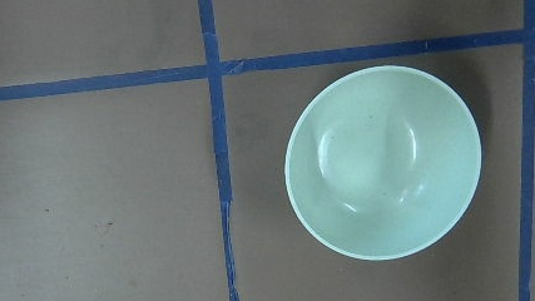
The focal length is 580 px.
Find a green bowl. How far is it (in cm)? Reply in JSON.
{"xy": [384, 154], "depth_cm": 44.8}
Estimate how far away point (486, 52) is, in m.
0.436
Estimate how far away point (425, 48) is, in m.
0.435
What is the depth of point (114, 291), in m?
0.473
